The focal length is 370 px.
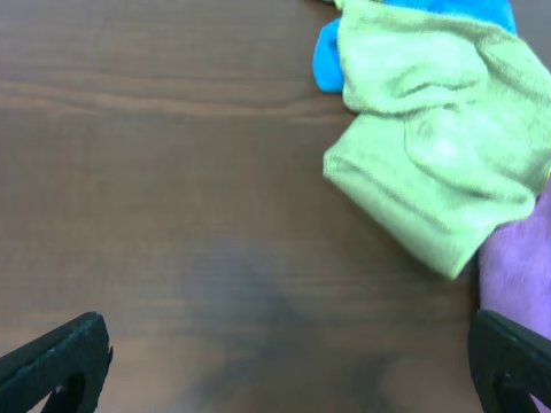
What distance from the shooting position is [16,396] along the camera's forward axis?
0.07 metres

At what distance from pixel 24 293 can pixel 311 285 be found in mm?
161

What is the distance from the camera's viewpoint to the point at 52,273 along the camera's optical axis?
0.21 m

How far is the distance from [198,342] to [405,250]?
0.14 metres

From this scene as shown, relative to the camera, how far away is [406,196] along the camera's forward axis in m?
0.24

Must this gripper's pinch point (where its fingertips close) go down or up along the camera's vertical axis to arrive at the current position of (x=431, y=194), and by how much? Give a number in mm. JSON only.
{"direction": "up", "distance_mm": 42}

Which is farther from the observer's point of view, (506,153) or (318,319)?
(506,153)

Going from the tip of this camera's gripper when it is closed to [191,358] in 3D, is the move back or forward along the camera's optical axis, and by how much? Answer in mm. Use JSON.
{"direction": "forward", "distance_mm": 101}

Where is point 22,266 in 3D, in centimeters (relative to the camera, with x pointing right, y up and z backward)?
(-14.5, -3.5, -21.4)

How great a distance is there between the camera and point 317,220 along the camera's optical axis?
0.25m

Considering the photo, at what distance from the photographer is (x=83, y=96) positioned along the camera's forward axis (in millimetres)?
292

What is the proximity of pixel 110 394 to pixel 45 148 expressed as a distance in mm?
173

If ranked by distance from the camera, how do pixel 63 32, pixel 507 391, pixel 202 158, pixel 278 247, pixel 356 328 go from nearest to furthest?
1. pixel 507 391
2. pixel 356 328
3. pixel 278 247
4. pixel 202 158
5. pixel 63 32

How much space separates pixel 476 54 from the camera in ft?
1.00

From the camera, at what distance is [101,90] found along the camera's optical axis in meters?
0.30

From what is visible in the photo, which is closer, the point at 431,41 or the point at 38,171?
the point at 38,171

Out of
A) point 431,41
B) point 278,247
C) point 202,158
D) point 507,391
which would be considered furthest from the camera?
point 431,41

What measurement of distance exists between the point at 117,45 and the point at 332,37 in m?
0.19

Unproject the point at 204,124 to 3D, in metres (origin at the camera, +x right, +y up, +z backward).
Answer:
(-0.055, 0.064, -0.289)

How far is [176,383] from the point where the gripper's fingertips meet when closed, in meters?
0.12

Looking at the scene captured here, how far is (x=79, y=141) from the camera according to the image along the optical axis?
26.7cm

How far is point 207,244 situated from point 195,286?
2.7 centimetres

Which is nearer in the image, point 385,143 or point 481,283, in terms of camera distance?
point 481,283

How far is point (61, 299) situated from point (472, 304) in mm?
241

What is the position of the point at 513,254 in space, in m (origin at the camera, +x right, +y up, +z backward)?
(0.137, -0.028, -0.211)

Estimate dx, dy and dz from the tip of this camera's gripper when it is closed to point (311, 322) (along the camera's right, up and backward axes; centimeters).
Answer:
(1.9, -3.2, -11.8)

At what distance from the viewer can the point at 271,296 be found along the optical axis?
0.22 m
